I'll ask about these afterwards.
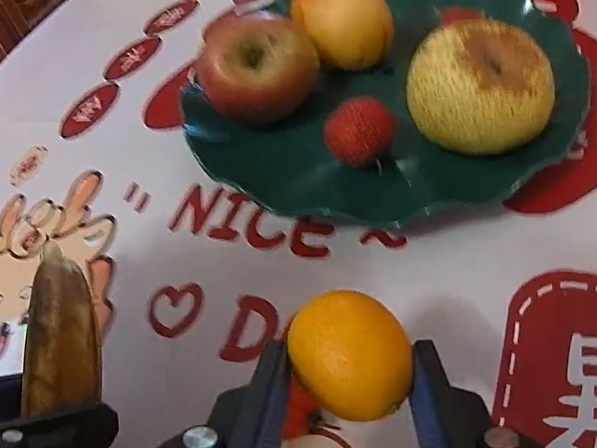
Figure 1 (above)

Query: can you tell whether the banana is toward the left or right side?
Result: Left
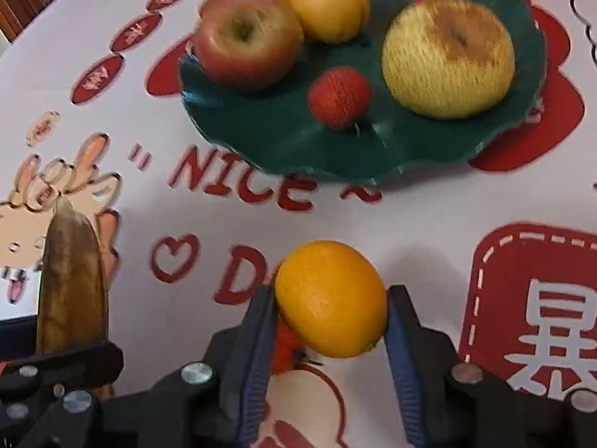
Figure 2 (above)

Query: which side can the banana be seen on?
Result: Left
